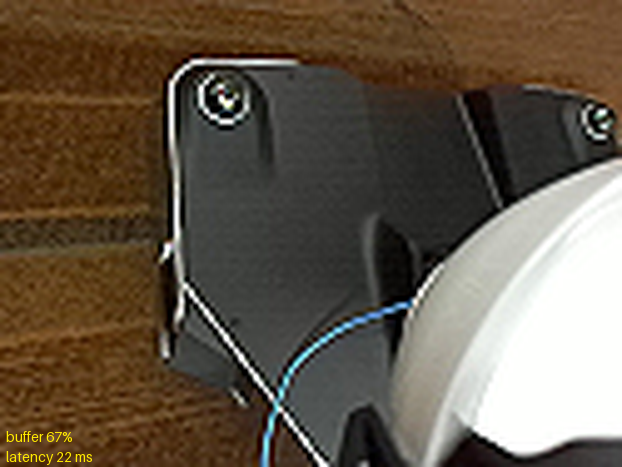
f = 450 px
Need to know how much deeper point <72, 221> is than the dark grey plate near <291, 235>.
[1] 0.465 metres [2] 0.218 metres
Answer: 2
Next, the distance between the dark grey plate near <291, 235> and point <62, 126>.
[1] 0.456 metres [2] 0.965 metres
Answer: 1
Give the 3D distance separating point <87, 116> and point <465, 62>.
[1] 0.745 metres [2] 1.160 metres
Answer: 1
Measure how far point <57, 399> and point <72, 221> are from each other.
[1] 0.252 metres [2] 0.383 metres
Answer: 1
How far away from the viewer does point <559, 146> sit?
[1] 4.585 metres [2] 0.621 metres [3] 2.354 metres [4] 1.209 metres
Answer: 2
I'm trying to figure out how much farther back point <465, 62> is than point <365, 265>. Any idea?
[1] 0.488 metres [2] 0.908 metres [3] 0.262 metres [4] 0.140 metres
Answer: 1
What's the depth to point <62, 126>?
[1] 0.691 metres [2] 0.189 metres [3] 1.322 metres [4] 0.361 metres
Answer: 1
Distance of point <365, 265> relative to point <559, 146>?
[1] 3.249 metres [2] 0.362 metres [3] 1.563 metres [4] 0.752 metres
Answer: 2
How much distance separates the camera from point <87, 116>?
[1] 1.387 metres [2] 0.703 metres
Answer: 2
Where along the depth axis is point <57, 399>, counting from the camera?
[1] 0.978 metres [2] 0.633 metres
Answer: 2
